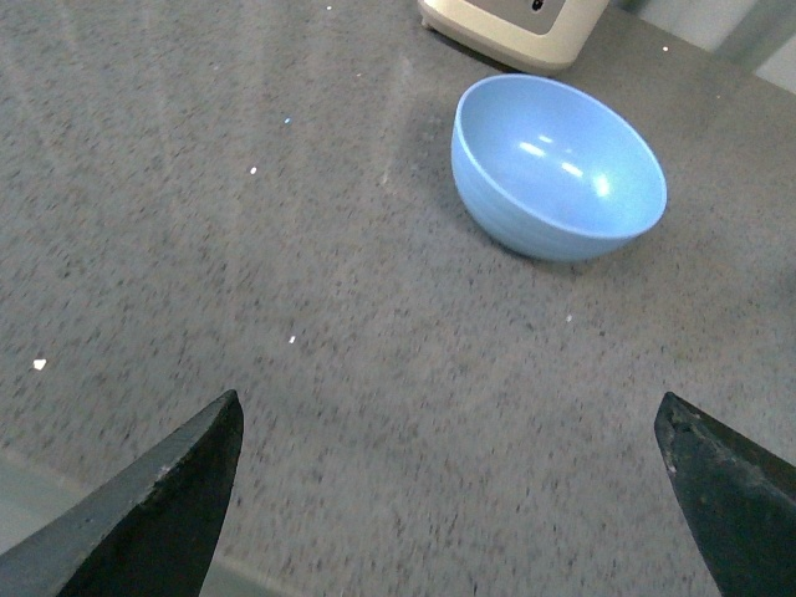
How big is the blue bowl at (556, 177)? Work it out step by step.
Real size ≈ 13.0 cm
Edges: (452, 153), (665, 188)
Apparent size = √((665 − 452)² + (188 − 153)²) = 216 px
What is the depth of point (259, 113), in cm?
32.7
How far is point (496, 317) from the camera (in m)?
0.283
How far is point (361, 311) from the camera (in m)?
0.262
